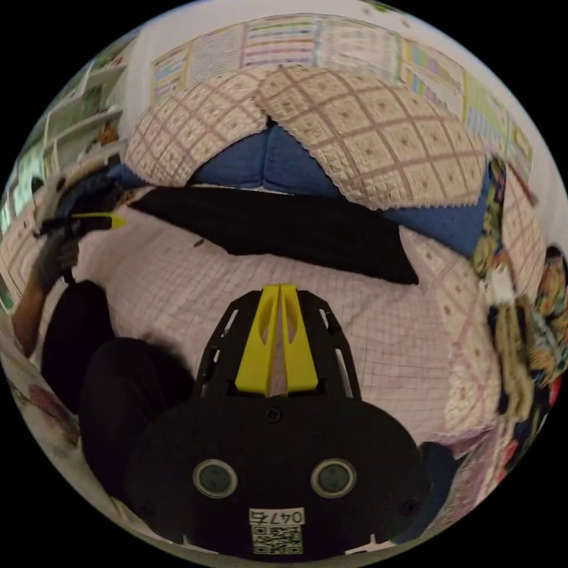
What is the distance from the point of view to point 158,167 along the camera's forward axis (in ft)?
2.704

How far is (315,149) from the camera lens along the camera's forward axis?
658 millimetres

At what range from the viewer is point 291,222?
2.070 feet

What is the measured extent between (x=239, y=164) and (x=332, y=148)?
0.556 metres

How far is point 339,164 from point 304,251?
542 millimetres

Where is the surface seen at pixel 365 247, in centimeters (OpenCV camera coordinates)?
(29.7, -15.8, 57.9)

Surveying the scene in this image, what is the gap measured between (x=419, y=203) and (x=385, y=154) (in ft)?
1.003

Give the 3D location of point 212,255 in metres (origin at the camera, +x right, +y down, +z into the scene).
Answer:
(-0.255, -0.115, 0.532)

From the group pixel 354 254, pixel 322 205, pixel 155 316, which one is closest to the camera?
pixel 155 316

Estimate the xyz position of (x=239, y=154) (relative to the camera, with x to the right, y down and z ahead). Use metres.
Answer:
(-0.281, -0.810, 0.791)

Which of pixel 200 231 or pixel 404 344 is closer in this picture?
pixel 404 344

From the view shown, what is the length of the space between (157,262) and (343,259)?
2.185ft

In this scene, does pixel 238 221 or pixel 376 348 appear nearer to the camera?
pixel 376 348

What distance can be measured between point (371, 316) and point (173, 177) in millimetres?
1451

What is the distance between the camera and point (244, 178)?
0.901 meters

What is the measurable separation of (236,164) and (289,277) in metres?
0.858

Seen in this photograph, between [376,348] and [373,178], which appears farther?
[373,178]

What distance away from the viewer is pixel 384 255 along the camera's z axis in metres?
0.569

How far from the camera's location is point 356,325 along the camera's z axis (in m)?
0.435

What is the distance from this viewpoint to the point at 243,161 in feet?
2.700

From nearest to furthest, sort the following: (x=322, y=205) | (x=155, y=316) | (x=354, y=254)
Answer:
1. (x=155, y=316)
2. (x=354, y=254)
3. (x=322, y=205)

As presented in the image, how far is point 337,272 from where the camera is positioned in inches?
20.93

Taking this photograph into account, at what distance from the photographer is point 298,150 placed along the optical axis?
0.693 m
